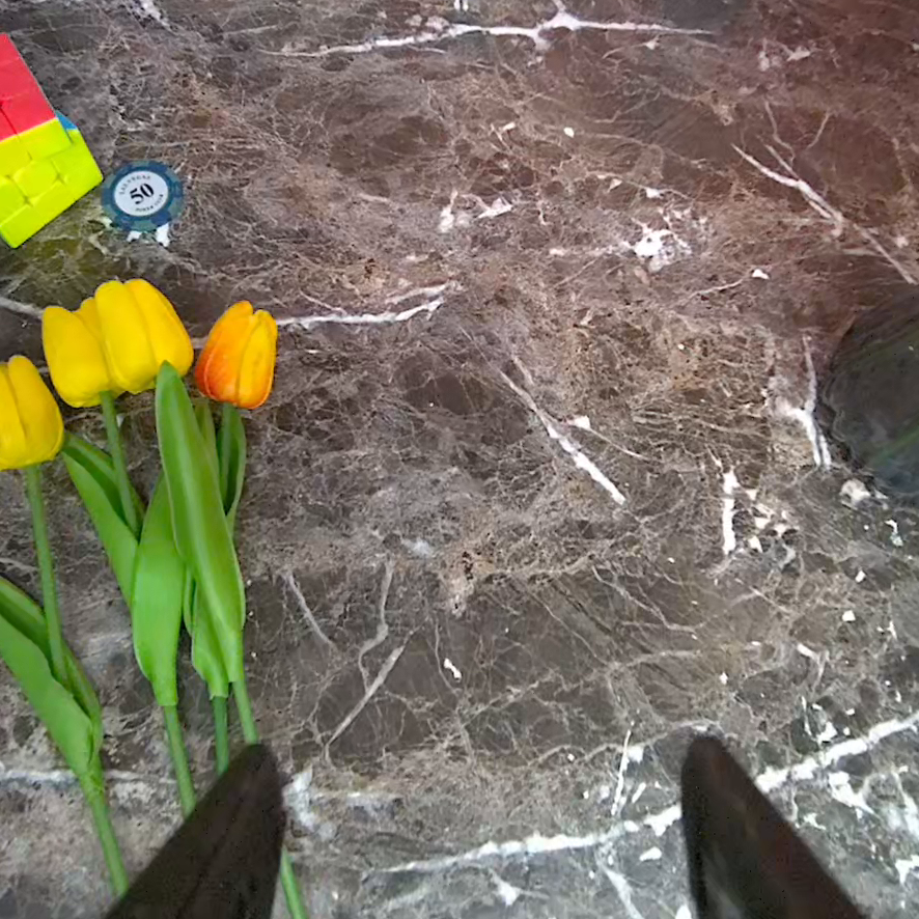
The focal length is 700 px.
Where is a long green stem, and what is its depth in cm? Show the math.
Location: (33, 474)
Opposite edges: (30, 466), (62, 684)
Span in the image = sqrt((62 - 30)^2 + (684 - 466)^2) = 220 px
Real span ≈ 8.7 cm
Distance = focal length * real span / span in the image = 700 * 8.7 / 220 = 27.7 cm
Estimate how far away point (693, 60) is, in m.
0.46
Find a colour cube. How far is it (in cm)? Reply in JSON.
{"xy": [5, 159], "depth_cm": 31.0}
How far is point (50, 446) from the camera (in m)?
0.29
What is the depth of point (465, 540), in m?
0.32
